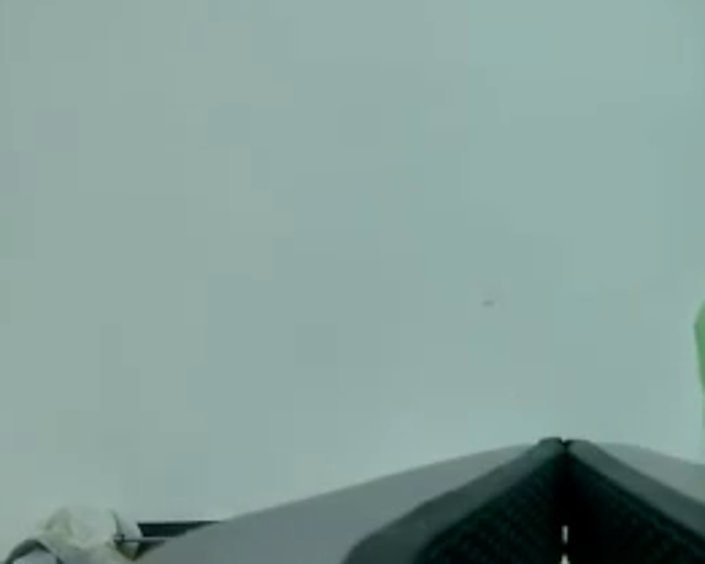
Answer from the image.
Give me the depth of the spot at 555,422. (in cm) 69.2 centimetres
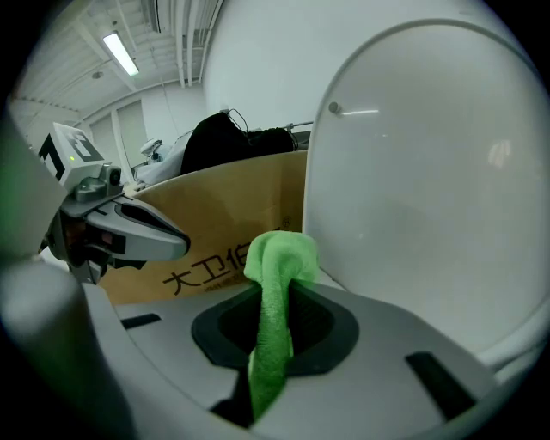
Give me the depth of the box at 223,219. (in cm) 27.1 centimetres
